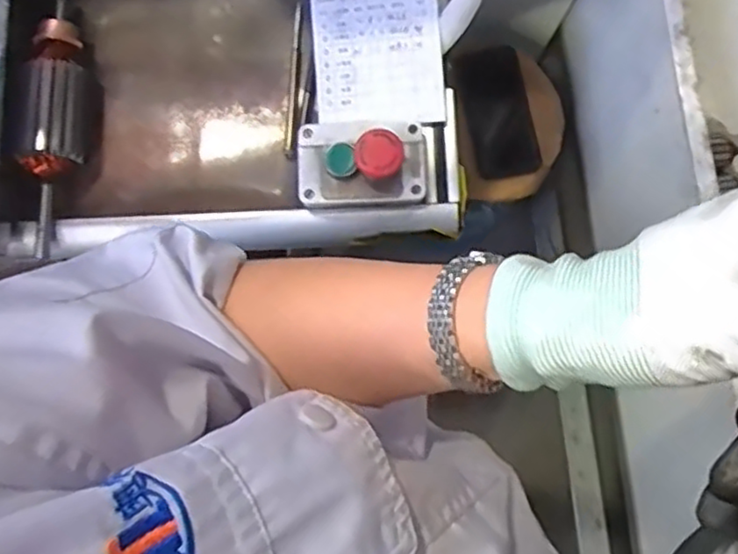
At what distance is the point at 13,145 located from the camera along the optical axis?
1.859 feet

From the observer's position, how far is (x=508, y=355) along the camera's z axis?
0.269 meters

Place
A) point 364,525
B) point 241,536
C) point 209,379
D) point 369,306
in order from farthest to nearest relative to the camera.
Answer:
point 369,306, point 209,379, point 364,525, point 241,536

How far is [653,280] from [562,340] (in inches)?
1.55

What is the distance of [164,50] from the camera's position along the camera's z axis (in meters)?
0.611

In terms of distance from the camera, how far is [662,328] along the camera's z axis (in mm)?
226

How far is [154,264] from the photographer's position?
0.351 m

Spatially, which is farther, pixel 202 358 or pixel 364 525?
pixel 202 358

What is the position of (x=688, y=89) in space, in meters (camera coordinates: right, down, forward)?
(0.288, -0.168, 0.588)

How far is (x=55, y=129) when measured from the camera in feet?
1.880

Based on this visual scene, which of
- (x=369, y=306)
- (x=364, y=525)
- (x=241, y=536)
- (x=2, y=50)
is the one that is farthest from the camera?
(x=2, y=50)

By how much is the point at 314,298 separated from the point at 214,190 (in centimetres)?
29.6

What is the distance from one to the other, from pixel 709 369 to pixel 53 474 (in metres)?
0.206

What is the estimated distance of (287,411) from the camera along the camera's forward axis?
0.899 ft

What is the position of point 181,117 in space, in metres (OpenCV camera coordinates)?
(-0.168, -0.144, 0.609)

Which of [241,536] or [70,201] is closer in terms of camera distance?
[241,536]

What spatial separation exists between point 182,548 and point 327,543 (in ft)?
0.166

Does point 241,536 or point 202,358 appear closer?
point 241,536

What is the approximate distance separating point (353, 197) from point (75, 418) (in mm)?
358

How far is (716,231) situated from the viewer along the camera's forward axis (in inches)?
9.09

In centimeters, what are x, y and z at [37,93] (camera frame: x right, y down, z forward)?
(-27.1, -15.2, 56.1)

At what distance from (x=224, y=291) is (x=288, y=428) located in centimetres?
10.0

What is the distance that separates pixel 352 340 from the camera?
0.327 m
